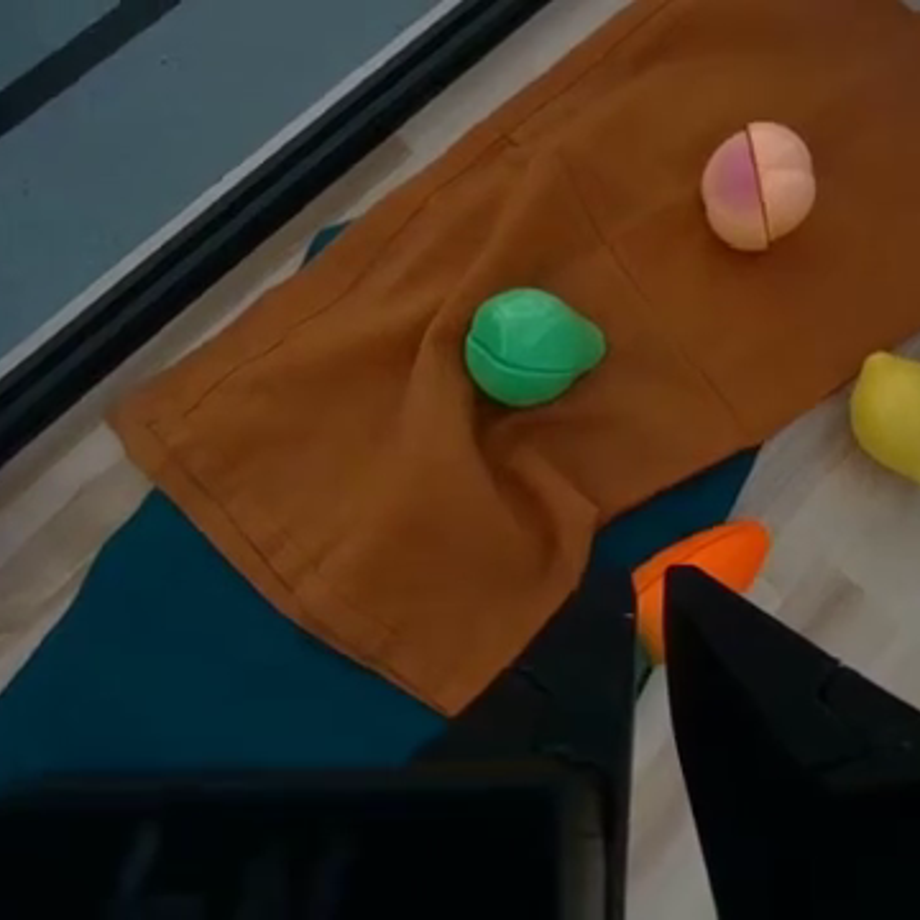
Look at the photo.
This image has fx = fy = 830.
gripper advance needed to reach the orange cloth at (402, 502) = 21.9 cm
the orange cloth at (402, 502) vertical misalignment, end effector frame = 7.4 cm down
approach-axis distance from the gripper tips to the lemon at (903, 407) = 24.2 cm
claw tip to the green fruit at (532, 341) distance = 24.5 cm
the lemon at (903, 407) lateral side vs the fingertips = right
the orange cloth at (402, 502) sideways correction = 8.2 cm to the left
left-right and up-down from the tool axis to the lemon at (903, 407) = 12.8 cm to the right / 4.0 cm down
